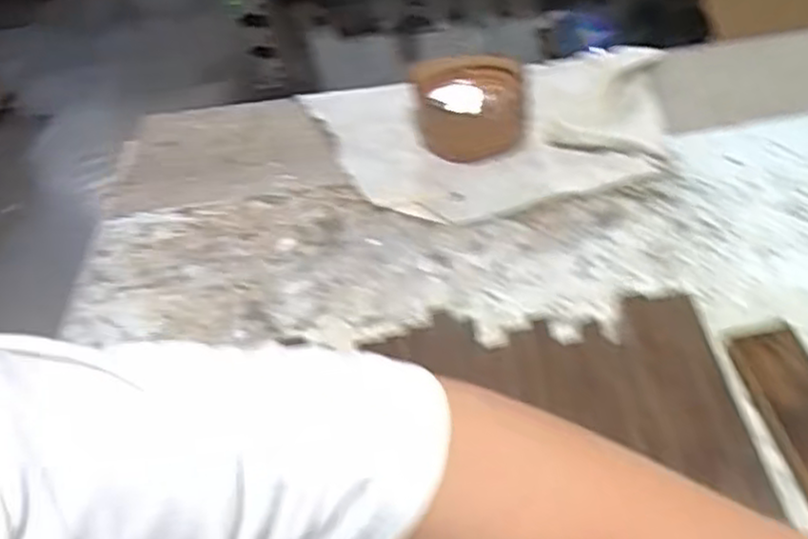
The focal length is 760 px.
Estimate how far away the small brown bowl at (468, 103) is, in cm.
70.4
